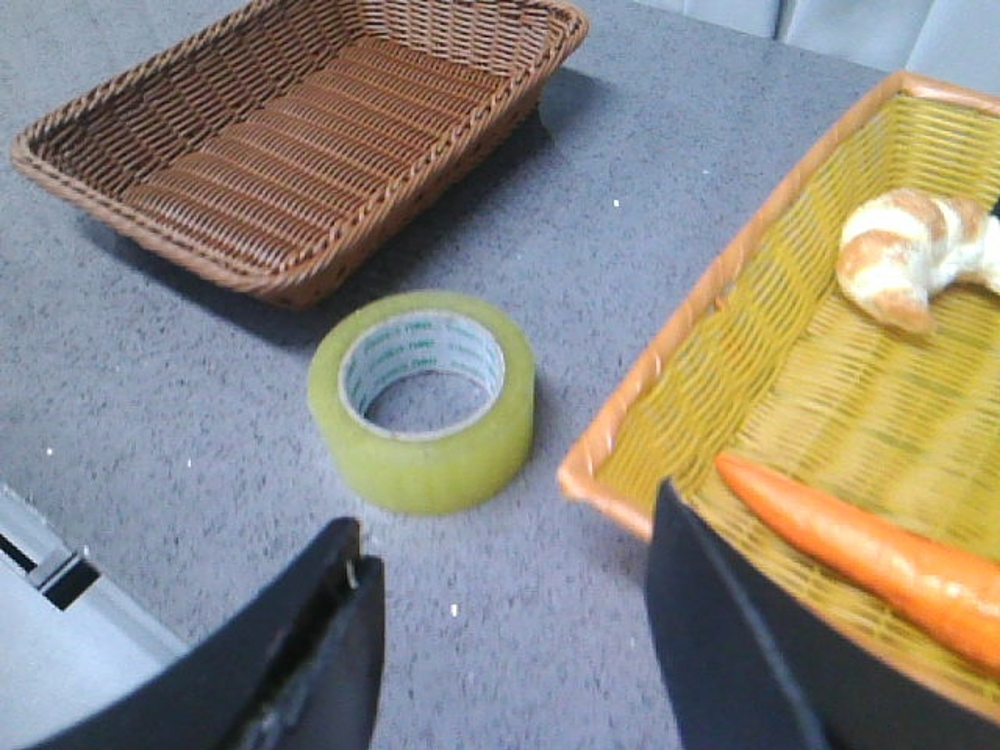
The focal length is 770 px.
### Would a small pan to the right move the croissant closer to the edge of the picture?
no

### Suppose the camera faces due south. Is the tape on the east or west side of the carrot?
east

### If you trim the photo inward from its left edge, which gets cut off first, the tape or the carrot?
the tape

